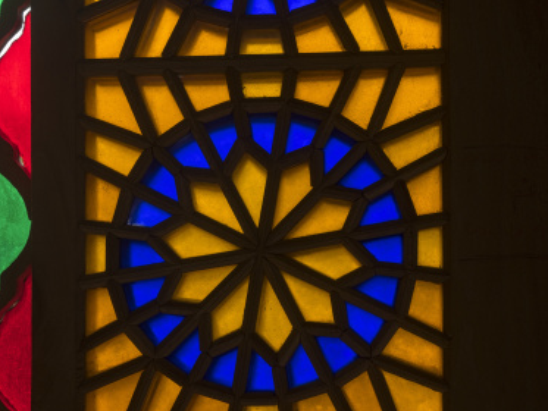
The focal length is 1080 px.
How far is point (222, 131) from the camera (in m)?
0.78
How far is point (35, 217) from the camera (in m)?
0.77
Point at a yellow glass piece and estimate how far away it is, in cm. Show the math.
Pixel: (329, 262)
Endpoints: (291, 257), (359, 264)
Apparent span = √((359 − 291)² + (264 − 257)²) = 68 px
Real span ≈ 4.9 cm
Distance = focal length × real span / apparent span = 1080 × 4.9 / 68 = 77.8 cm
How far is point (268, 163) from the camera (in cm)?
76.5
